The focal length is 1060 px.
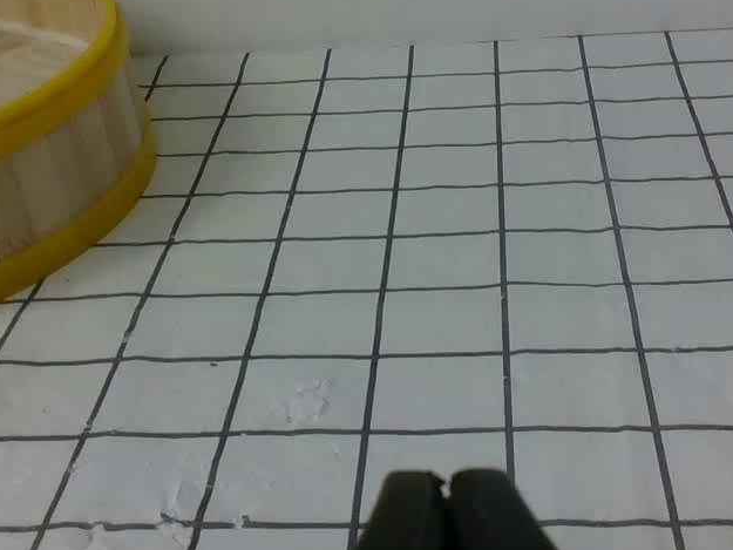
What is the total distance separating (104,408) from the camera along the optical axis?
0.380 meters

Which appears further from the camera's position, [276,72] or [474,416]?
[276,72]

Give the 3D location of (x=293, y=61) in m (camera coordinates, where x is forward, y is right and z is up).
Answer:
(0.614, -0.042, 0.123)

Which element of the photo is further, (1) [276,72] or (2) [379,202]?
(1) [276,72]

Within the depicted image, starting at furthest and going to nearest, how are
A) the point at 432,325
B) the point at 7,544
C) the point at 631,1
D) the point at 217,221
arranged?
the point at 631,1 > the point at 217,221 > the point at 432,325 > the point at 7,544

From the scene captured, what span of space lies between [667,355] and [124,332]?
8.07 inches

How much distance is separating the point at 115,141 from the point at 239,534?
21.7 cm

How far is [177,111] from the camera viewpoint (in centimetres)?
57.4

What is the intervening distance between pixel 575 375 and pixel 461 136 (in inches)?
7.32

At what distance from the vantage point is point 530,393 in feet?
1.198

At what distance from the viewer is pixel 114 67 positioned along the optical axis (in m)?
0.473

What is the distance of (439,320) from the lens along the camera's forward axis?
40.4 centimetres

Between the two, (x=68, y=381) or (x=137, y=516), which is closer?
(x=137, y=516)

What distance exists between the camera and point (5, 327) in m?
0.425

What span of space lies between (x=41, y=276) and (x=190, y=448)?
13.4 centimetres

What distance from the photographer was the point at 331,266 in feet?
1.442

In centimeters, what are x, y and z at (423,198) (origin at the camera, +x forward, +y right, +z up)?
(47.7, 2.6, 3.4)

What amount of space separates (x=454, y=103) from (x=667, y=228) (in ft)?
0.511

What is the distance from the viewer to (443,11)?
0.607 m

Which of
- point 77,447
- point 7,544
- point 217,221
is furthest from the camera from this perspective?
point 217,221

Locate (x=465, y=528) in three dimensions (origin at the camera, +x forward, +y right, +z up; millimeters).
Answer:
(99, 9, -24)

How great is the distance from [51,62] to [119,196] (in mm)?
121

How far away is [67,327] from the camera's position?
422 mm
